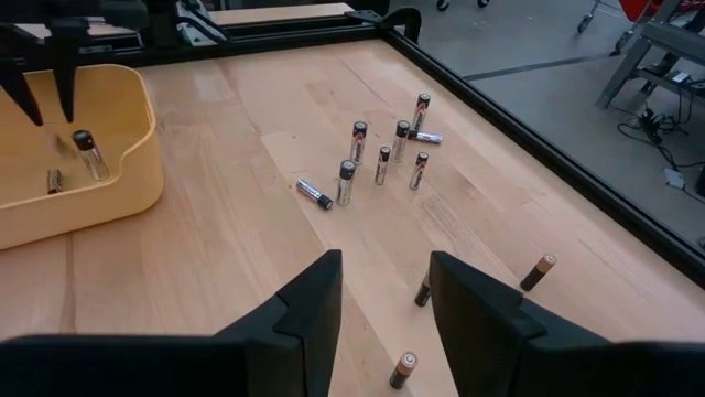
Tell me: which way should the gripper move sideways to avoid the yellow tray at <40, 215>, left or right? -> Right.
With the silver battery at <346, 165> as the goal, is the required motion of the yellow tray at <40, 215> to the left or to the right in the image? -> Right.
